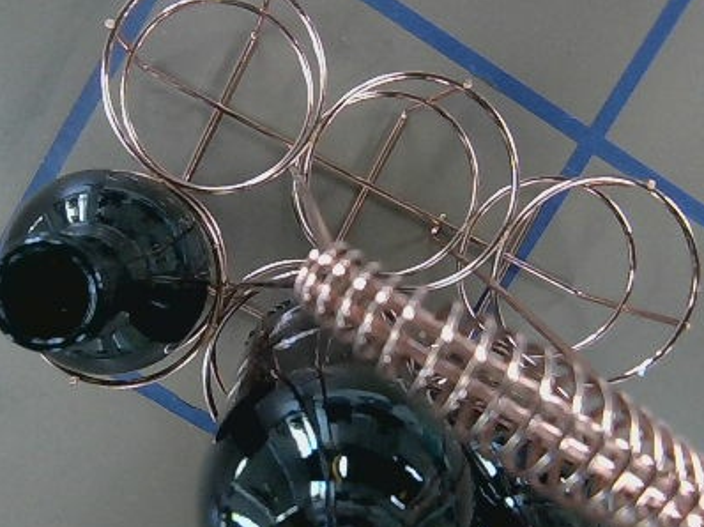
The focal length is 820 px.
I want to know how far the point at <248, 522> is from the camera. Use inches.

about 7.8 inches

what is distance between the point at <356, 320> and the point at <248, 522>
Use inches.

about 3.7 inches

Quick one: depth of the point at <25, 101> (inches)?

about 16.4 inches

